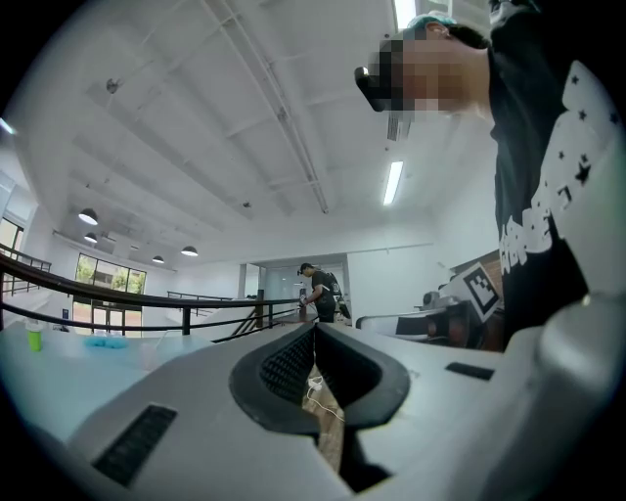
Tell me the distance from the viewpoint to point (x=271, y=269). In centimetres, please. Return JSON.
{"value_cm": 630.7}
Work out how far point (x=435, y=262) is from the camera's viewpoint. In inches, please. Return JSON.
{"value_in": 131.2}
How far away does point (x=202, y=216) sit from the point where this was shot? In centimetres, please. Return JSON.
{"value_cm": 458.3}
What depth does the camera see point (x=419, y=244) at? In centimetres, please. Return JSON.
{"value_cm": 356.4}
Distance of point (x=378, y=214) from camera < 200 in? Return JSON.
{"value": true}
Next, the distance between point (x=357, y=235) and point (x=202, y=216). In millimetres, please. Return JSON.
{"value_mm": 5327}
